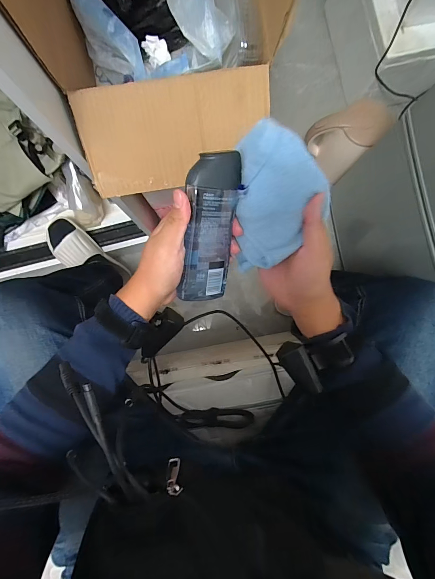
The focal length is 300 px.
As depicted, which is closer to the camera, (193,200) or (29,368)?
(193,200)

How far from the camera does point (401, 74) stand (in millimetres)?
855

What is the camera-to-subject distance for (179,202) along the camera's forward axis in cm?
32.0

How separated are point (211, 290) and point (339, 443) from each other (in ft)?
0.93

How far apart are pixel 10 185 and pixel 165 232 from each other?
0.59 m

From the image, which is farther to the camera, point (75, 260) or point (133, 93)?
point (75, 260)

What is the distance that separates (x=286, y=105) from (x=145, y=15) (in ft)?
2.58

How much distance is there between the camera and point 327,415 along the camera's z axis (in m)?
0.44

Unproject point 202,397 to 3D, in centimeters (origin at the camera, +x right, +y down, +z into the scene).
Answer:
(-2.6, 18.8, 52.5)

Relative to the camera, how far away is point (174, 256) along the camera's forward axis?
32.5cm

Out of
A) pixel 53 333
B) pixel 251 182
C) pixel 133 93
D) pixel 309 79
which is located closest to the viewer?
pixel 251 182

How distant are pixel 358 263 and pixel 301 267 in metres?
0.74

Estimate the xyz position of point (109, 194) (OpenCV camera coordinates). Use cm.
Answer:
(-14.7, -13.0, 41.4)

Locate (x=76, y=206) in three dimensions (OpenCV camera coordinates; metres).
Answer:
(-0.340, -0.201, 0.732)

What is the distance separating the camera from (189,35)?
0.37 metres

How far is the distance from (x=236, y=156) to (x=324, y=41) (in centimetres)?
107.5

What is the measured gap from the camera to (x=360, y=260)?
971 millimetres

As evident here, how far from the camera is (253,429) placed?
0.53 metres

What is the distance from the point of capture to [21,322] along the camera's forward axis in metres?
0.39

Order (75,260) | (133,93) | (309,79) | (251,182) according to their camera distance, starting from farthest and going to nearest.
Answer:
(309,79), (75,260), (133,93), (251,182)

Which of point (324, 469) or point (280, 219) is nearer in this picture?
point (280, 219)

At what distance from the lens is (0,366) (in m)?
0.39

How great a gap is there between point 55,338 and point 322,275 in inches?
13.90
